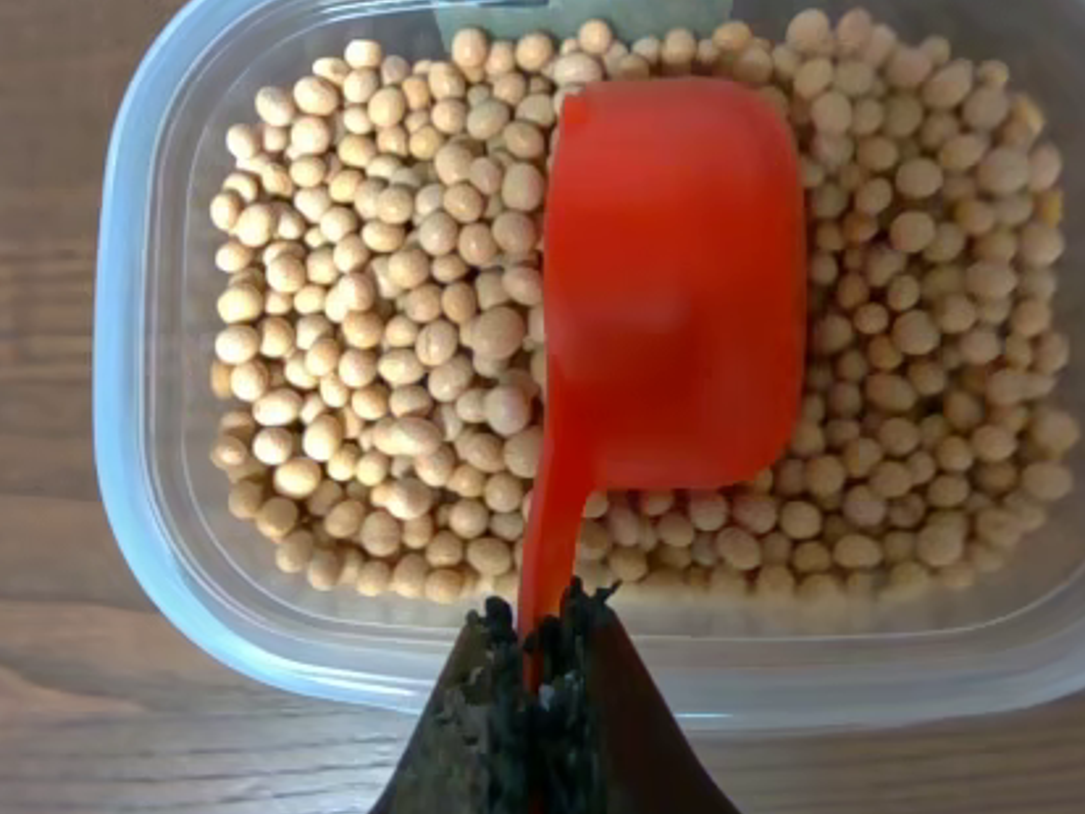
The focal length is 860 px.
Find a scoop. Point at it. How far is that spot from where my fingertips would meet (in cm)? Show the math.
Where the fingertips would meet: pixel (512, 694), depth ≈ 9.5 cm
Scoop: pixel (676, 303), depth ≈ 10.6 cm
Ahead = object depth - fingertip depth = 10.6 - 9.5 = 1.1 cm
Right of the fingertips ≈ 2.0 cm
Down from the fingertips ≈ -4.5 cm
Total distance = sqrt(ahead^2 + right^2 + down^2) = sqrt(1.1^2 + 2.0^2 + (-4.5)^2) = 5.0 cm
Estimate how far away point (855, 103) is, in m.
0.130
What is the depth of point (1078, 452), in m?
0.129
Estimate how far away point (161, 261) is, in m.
0.133
